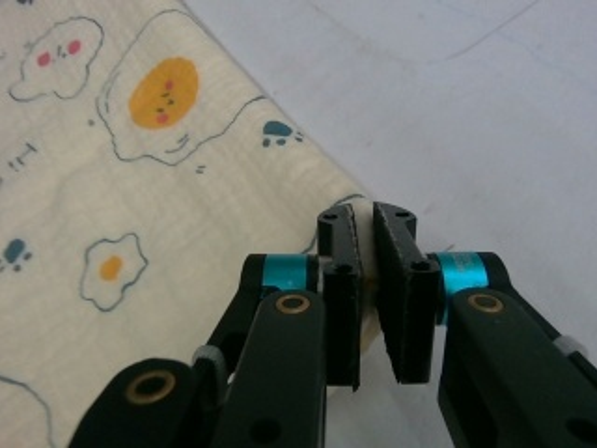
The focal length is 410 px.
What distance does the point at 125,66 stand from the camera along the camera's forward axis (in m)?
0.211

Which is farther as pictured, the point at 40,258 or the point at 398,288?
the point at 40,258

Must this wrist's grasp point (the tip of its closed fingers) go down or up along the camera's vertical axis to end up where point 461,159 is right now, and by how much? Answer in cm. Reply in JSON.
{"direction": "up", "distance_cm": 2.8}

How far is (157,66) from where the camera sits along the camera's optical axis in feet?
0.669

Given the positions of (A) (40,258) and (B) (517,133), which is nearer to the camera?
(B) (517,133)

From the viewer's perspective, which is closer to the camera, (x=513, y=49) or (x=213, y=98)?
(x=513, y=49)

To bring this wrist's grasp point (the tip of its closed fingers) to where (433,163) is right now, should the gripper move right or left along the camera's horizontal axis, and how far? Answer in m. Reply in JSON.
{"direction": "right", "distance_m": 0.032}

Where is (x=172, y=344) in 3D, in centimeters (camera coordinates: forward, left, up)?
(13.6, 4.1, -4.0)

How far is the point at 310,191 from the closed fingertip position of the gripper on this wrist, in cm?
3.2

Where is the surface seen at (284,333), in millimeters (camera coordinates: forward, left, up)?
(61, 2, -16)

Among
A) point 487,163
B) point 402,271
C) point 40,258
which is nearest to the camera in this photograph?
point 402,271

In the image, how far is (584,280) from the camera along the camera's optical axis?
10.9 cm

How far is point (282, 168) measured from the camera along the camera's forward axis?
149mm

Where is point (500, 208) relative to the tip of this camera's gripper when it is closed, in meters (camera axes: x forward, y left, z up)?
(0.012, -0.049, 0.011)

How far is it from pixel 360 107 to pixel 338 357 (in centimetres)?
10.9

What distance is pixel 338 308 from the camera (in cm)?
7.5

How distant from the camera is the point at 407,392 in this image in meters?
0.110

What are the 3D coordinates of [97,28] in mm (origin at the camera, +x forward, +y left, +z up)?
(234, 113, 110)

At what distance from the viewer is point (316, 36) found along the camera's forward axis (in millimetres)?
181

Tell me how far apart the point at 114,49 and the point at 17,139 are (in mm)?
67

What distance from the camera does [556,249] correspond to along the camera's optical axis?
0.114 metres

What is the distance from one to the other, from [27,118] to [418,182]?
7.96 inches

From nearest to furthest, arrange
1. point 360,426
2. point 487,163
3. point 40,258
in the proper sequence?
1. point 360,426
2. point 487,163
3. point 40,258

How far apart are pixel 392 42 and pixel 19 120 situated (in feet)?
0.631

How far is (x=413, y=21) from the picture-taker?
16.8 cm

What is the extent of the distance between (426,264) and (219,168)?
10.9 cm

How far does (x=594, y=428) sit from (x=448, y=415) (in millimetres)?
30
